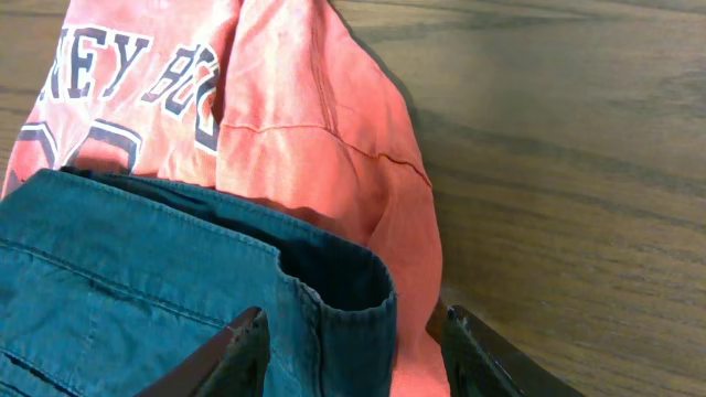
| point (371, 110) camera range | 159 mm |
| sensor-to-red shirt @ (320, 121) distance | 151 mm |
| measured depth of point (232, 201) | 148 mm |
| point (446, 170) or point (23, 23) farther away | point (23, 23) |
